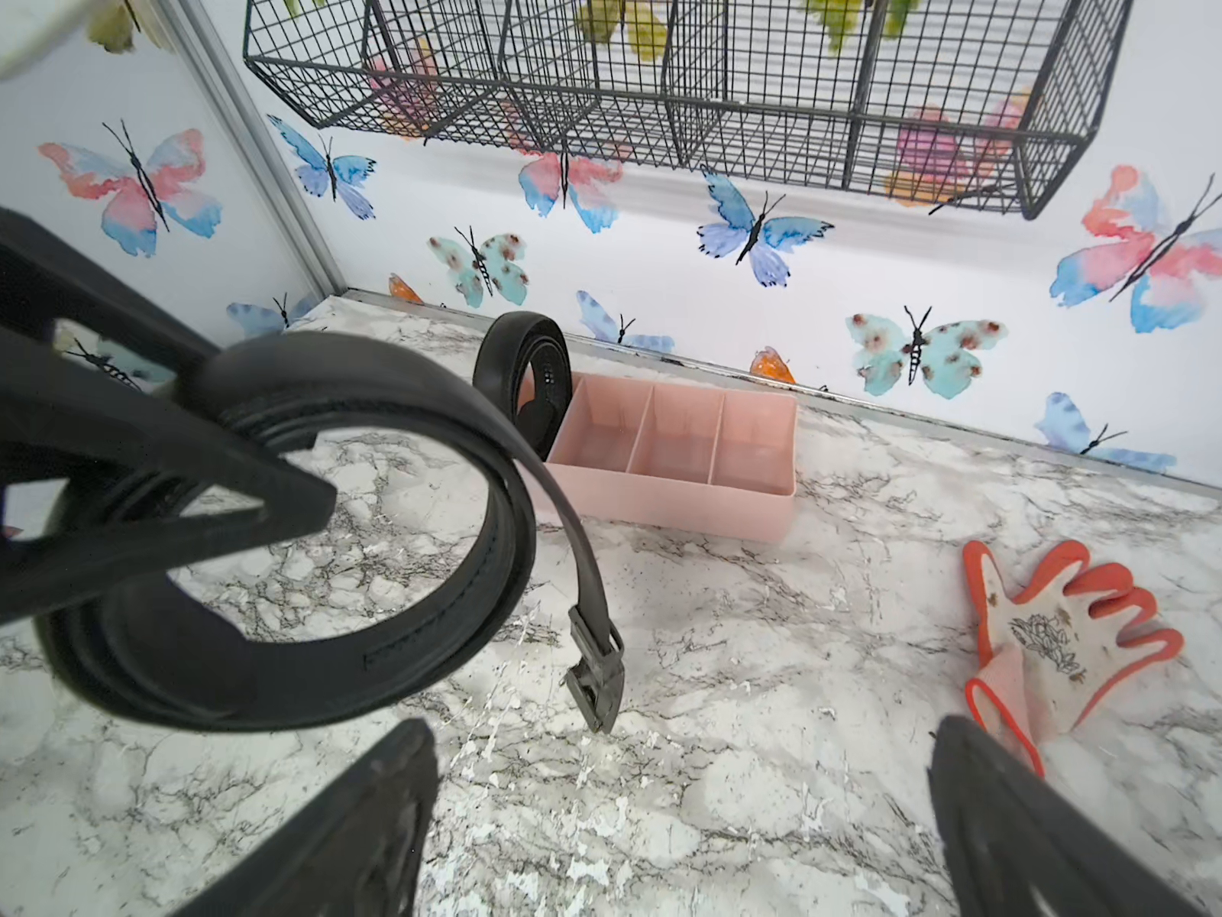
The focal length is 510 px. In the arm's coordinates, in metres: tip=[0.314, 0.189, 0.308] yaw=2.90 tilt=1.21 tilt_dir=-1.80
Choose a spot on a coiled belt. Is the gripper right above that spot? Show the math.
Coiled belt: at (289, 682)
Where the gripper would land: (679, 902)
Error right in the image ≈ -0.142 m
Error up in the image ≈ 0.040 m
Image right, in the arm's axes = (cos(yaw), sin(yaw)) = (cos(2.90), sin(2.90)) = (-0.971, 0.239)
Image up, in the arm's axes = (-sin(yaw), cos(yaw)) = (-0.239, -0.971)
Move = error right * image right + error up * image up = -0.142 * (-0.971, 0.239) + 0.040 * (-0.239, -0.971) = (0.128, -0.073) m
New position = tip + move = (0.314, 0.189) + (0.128, -0.073) = (0.442, 0.116) m
Distance to move = sqrt(0.128^2 + (-0.073)^2) = 0.147 m
Lined up (within 0.02 m)? 0.147 >= 0.02, so no
